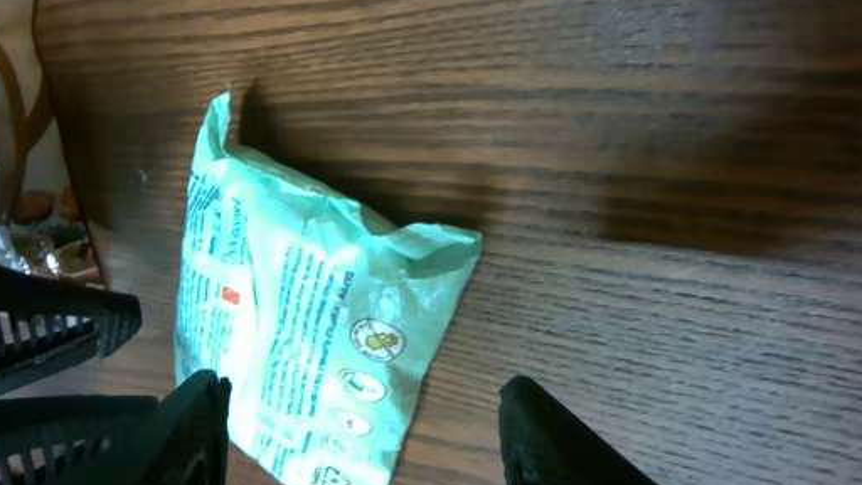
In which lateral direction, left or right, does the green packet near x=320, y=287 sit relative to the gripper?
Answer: left
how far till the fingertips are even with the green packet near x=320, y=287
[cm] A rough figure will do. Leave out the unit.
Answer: 3
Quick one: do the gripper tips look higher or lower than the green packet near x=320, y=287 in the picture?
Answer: lower
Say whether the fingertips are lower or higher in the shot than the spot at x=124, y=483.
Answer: higher
